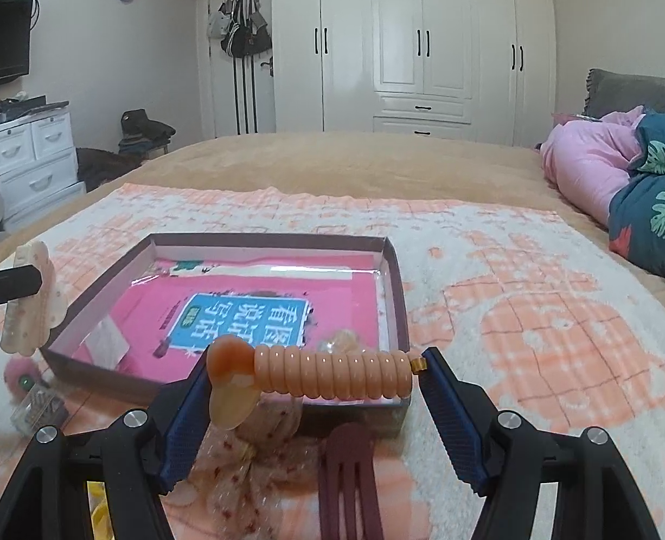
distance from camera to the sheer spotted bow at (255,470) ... 6.0 in
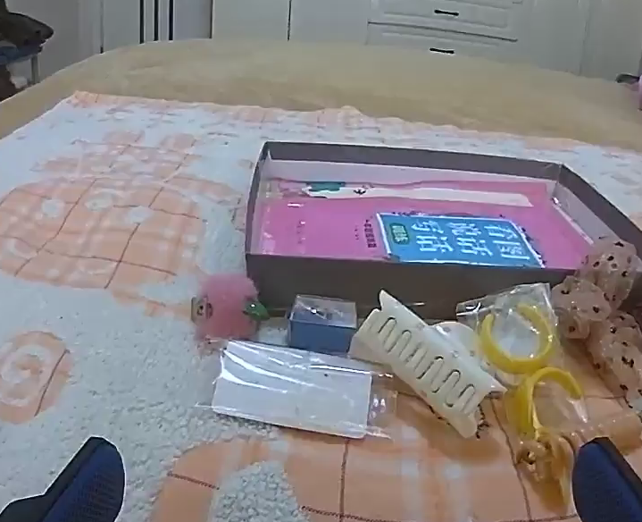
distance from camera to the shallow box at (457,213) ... 18.6 in
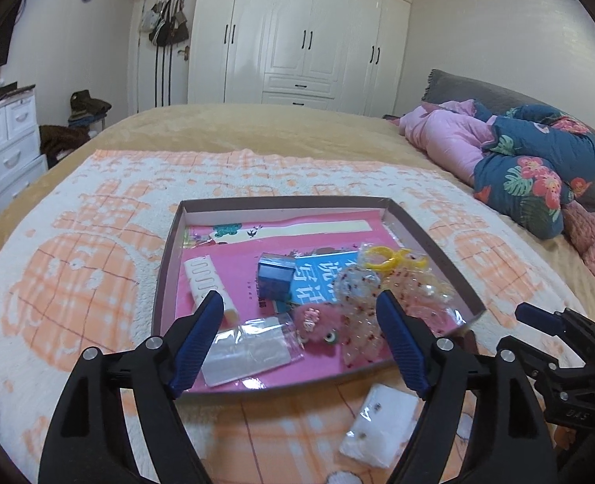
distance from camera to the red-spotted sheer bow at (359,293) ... 7.8 in
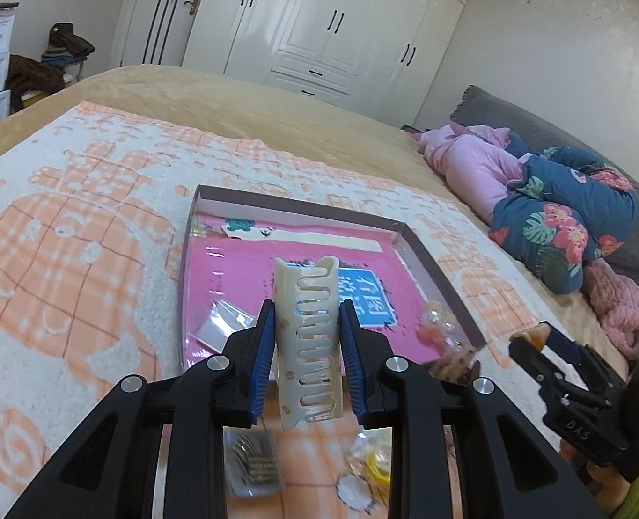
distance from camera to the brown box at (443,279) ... 13.7 in
